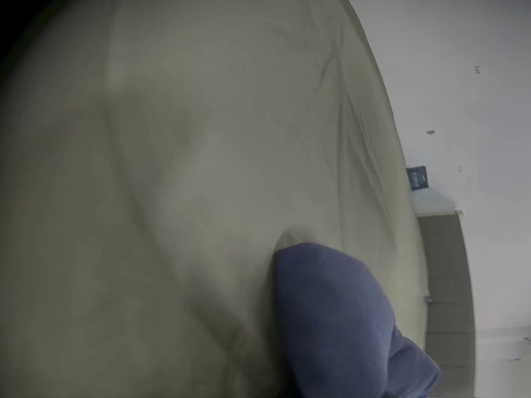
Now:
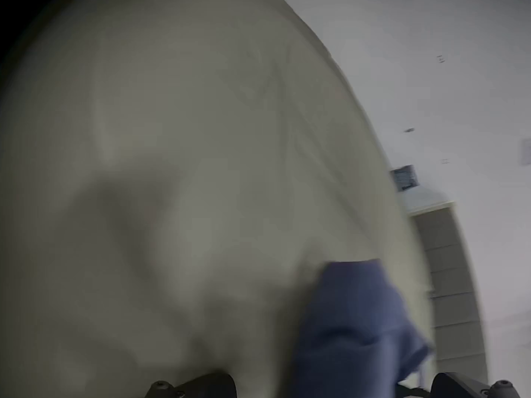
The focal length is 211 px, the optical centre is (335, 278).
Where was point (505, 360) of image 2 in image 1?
[486, 373]
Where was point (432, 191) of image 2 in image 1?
[442, 195]
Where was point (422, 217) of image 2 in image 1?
[427, 219]
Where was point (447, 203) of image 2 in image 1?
[454, 210]
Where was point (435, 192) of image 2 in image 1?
[445, 197]
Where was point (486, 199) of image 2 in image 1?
[493, 213]
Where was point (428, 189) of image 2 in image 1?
[438, 193]
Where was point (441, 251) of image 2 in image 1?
[442, 257]
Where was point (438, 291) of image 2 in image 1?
[434, 297]
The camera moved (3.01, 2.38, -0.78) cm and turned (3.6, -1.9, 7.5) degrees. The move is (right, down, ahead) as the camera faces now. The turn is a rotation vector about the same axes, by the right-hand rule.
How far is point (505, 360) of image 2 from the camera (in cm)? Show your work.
In image 1: (486, 373)
Lens distortion: too large to triangulate
Estimated depth: about 222.6 cm
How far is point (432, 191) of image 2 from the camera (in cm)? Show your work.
In image 1: (442, 195)
Lens distortion: too large to triangulate
Estimated depth: about 124.1 cm
